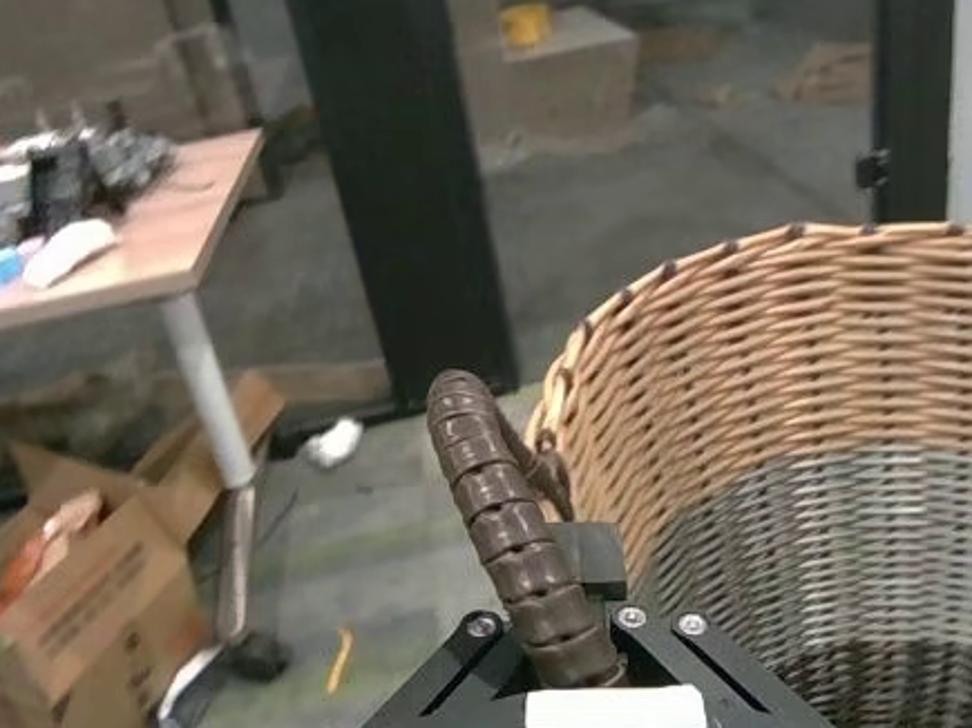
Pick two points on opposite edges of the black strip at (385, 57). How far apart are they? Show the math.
Physical size ≈ 28.8 cm
Endpoints: (309, 79), (453, 39)
Size in pixels = √((453 − 309)² + (79 − 39)²) = 149 px
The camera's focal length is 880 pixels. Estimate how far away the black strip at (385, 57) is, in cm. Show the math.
Distance = focal length × physical size / size in pixels = 880 × 28.8 / 149 = 170.1 cm
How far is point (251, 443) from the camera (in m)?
1.741
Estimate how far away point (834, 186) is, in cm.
201.0
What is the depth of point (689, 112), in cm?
188.2
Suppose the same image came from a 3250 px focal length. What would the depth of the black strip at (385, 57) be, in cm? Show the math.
Distance = focal length × physical size / size in pixels = 3250 × 28.8 / 149 = 628.2 cm
